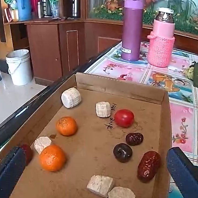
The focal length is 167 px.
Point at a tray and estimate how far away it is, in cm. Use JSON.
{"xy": [162, 133], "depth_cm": 25.7}
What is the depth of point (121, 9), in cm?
129.3
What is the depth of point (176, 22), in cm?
118.1
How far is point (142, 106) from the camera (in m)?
0.333
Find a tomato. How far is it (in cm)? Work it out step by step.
Location: (123, 117)
Opposite edges: (114, 118), (134, 118)
Size in pixels = 134 - 114 = 20 px
Real size: about 3.4 cm
Depth = focal length * real size / size in pixels = 167 * 3.4 / 20 = 28.4 cm
